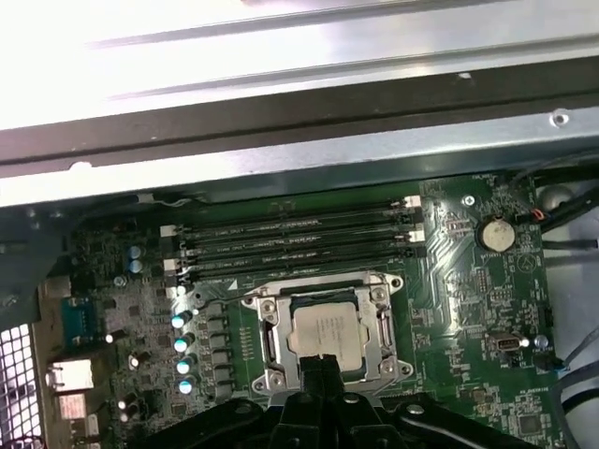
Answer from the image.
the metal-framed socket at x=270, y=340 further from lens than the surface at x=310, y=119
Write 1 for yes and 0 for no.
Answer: 1
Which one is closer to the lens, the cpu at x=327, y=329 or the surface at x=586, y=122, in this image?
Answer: The surface at x=586, y=122 is closer.
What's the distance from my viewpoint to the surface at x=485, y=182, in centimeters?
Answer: Approximately 23.5 centimeters.
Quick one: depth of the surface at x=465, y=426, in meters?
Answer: The depth is 0.100 meters.
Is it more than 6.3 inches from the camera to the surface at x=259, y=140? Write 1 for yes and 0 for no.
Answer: 0
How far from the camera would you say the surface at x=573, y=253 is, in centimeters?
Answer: It's 24.9 centimeters away.
